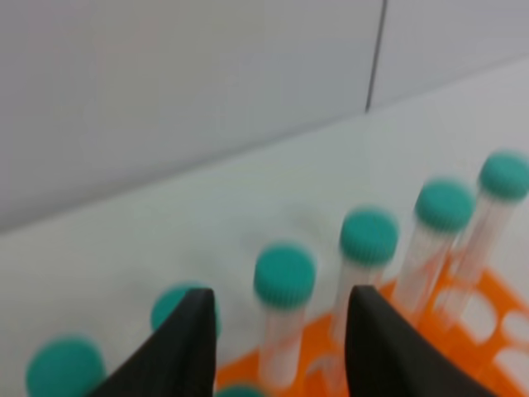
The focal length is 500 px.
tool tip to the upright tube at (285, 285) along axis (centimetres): 4
